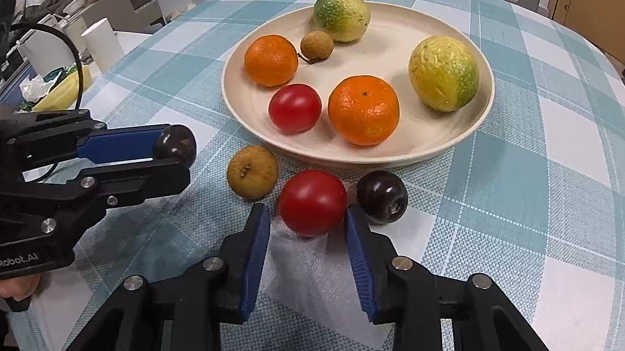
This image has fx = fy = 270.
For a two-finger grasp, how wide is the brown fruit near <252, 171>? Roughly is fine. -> I'd say 3 centimeters.
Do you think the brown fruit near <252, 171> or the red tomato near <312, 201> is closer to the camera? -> Closer: the red tomato
